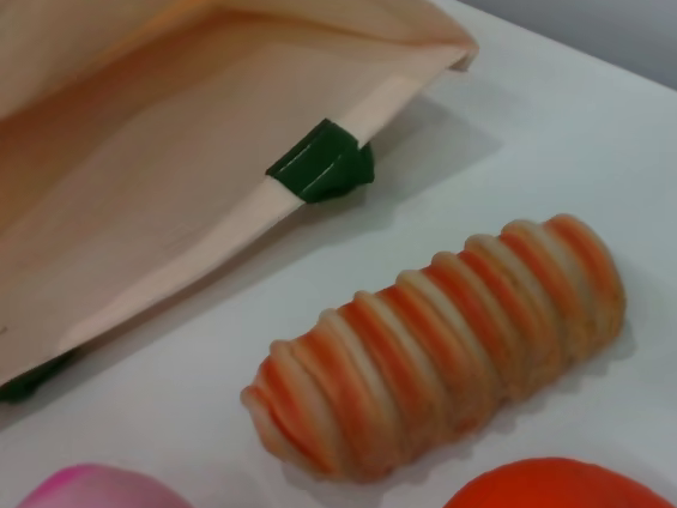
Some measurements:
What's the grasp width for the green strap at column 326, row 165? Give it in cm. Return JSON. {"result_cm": 3.8}
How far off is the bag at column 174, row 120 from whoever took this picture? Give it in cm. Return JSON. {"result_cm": 39.2}
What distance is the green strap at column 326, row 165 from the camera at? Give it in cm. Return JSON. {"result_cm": 33.6}
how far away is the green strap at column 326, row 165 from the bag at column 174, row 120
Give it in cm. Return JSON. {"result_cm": 10.8}
